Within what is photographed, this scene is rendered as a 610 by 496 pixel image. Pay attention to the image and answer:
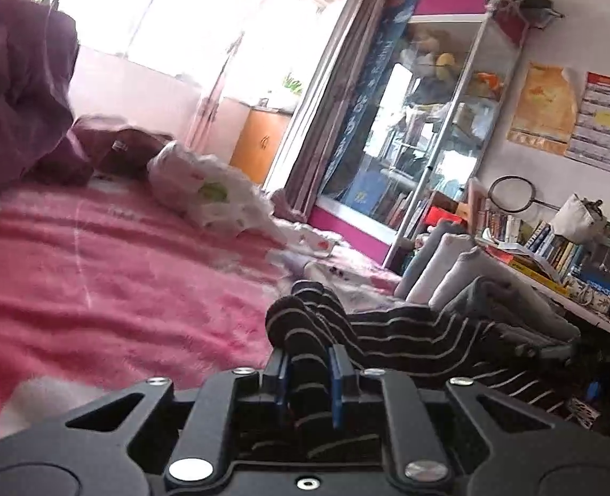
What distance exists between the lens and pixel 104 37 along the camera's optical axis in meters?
2.536

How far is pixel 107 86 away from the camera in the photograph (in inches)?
106.46

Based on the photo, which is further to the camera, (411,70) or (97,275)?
(411,70)

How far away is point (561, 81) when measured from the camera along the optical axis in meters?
1.562

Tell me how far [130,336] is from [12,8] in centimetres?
54.8

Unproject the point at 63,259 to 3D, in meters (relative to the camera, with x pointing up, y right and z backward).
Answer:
(-0.009, -0.223, -0.320)

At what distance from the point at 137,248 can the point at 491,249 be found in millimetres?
1285

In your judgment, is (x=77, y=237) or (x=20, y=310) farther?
(x=77, y=237)

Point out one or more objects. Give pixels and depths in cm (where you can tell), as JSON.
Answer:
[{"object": "black striped garment", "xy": [414, 335]}, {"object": "pink blanket", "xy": [94, 281], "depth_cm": 30.7}]

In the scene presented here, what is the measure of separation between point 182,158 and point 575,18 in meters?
2.136

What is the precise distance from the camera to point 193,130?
321.1 cm

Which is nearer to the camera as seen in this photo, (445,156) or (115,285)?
(115,285)

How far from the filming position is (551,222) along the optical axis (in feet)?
4.588

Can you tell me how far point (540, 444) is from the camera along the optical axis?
59 millimetres

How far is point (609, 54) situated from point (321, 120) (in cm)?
165.3

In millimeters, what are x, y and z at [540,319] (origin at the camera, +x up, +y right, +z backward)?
(-106, 358, -523)

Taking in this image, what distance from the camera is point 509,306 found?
51.2 centimetres

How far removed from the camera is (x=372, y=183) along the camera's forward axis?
2.112 meters
